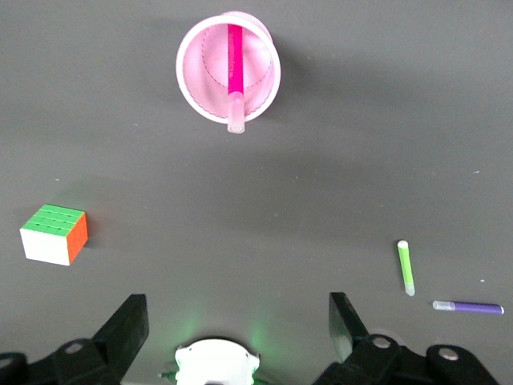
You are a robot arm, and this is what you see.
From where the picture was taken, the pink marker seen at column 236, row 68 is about 28.6 cm away.
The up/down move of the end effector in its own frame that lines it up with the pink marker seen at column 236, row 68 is 16.8 cm up.
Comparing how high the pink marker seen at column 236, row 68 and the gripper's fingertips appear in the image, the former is higher.
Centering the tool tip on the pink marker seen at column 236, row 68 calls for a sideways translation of 1.1 cm left.
